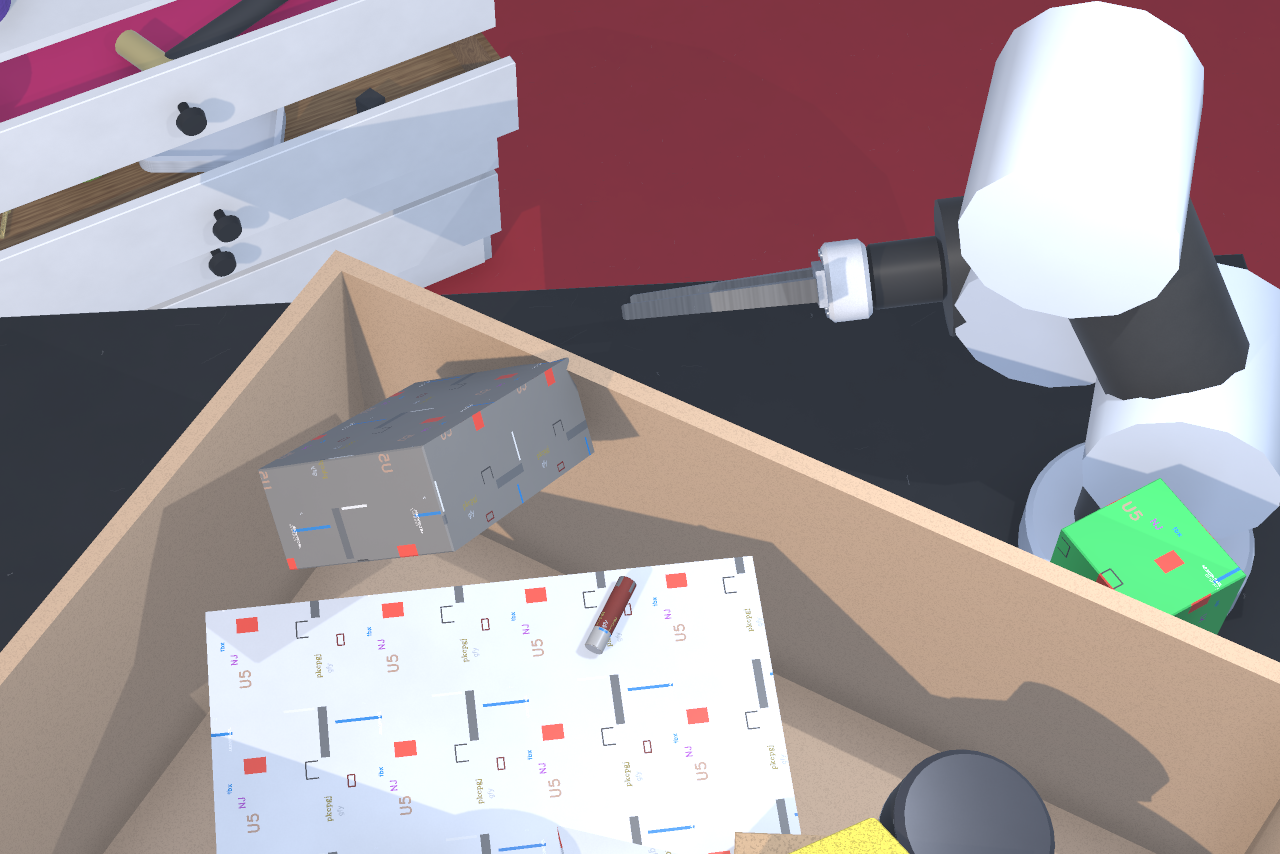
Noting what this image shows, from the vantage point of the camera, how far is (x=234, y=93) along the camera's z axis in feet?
5.958

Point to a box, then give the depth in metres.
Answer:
(427, 466), 0.957 metres

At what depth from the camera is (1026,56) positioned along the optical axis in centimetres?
100.8

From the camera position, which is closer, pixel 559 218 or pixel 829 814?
pixel 829 814

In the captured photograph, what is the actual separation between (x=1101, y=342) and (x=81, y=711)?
578 mm

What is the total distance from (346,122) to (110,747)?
2.955 feet

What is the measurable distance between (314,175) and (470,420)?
37.57 inches

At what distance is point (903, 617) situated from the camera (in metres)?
1.098

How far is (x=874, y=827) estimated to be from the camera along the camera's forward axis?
980mm

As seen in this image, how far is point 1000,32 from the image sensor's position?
8.391 ft

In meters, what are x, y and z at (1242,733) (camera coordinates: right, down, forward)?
(0.310, 0.158, 1.020)

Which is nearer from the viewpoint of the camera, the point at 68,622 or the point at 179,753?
the point at 68,622

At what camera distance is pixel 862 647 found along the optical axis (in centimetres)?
114.3

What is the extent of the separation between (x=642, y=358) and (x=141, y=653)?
16.81 inches

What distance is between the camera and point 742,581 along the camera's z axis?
1.084 metres

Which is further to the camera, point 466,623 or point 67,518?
point 67,518

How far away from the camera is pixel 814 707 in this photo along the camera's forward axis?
1.205 m

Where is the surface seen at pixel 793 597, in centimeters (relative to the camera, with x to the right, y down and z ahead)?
(8.8, 9.8, 114.0)
